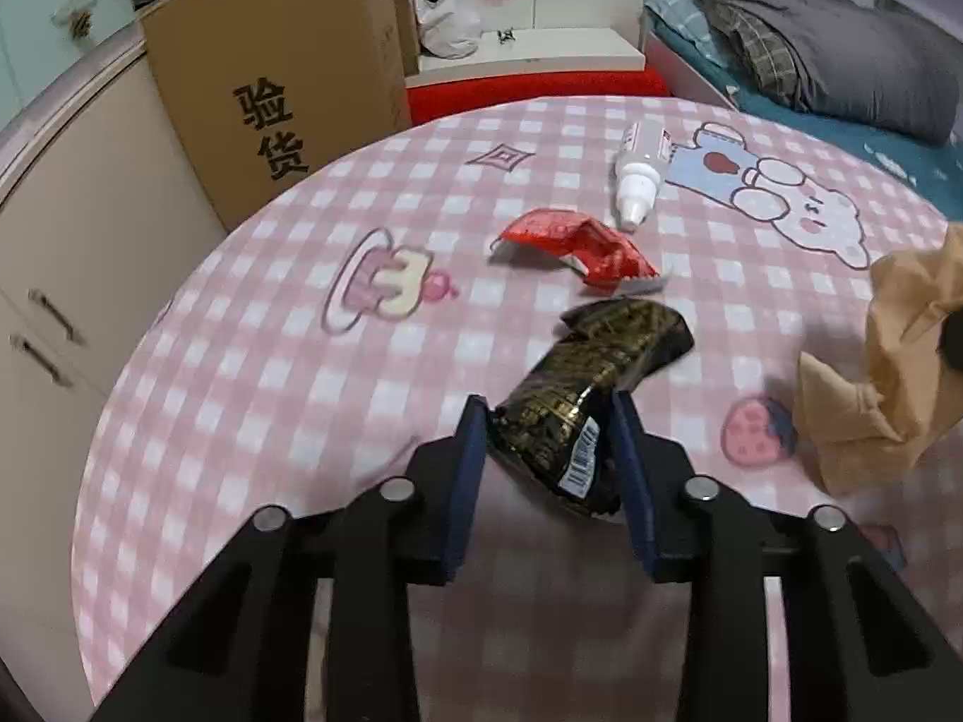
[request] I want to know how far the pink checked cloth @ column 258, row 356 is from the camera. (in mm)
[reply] 141 millimetres
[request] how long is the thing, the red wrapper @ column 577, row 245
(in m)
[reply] 0.062 metres
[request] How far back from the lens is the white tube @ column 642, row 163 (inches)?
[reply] 7.3 inches
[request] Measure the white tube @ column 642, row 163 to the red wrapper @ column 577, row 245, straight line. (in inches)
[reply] 2.2 inches
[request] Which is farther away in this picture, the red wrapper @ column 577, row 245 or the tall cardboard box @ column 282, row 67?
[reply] the tall cardboard box
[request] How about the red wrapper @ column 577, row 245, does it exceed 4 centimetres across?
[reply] nope
